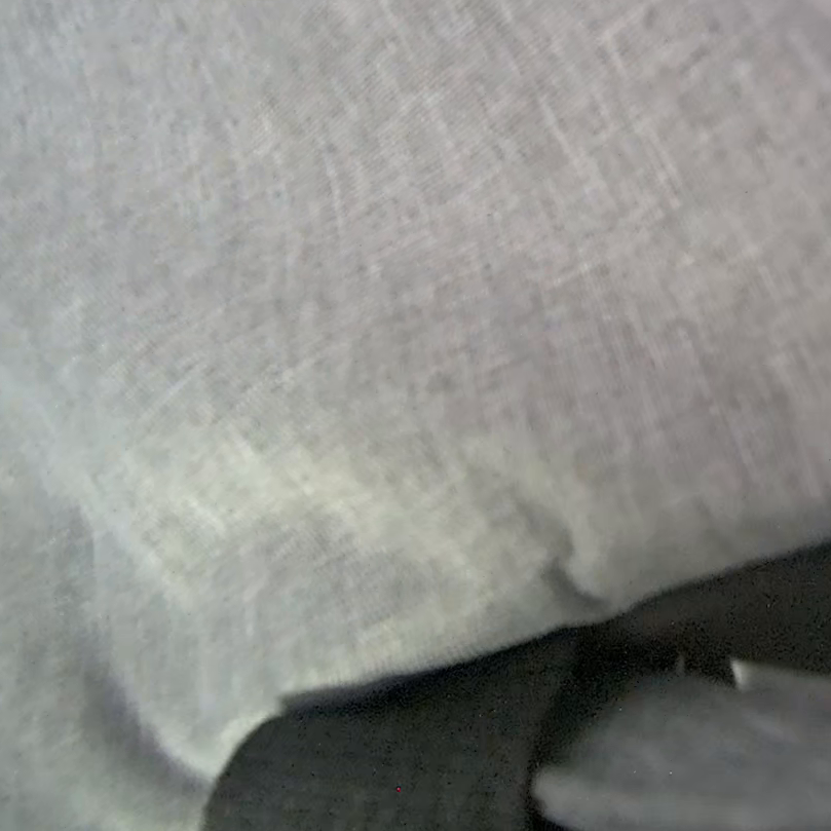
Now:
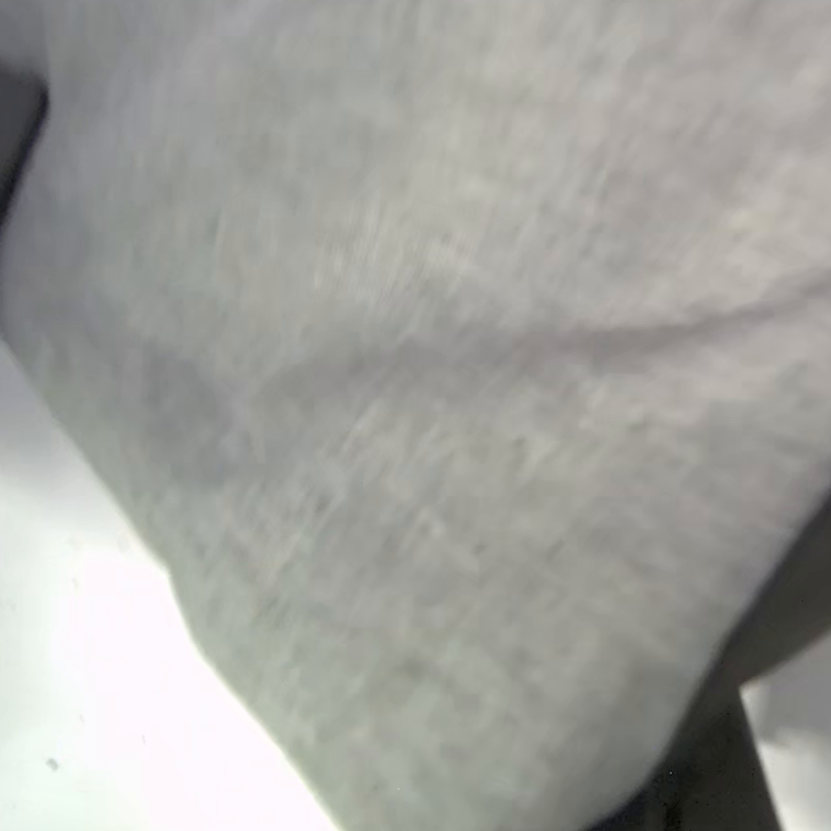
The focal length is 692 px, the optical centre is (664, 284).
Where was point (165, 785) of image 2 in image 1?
out of view
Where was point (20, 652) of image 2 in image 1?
out of view
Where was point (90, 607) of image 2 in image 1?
out of view
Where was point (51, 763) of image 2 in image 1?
out of view
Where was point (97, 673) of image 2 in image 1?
out of view
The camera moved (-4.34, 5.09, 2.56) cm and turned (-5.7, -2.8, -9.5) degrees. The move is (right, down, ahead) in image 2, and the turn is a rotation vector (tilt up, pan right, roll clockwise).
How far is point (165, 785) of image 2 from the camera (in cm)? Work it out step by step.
In image 1: out of view, so can't triangulate
Depth ≈ 17.6 cm
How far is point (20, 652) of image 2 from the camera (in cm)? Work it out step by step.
In image 1: out of view, so can't triangulate
Depth ≈ 21.5 cm
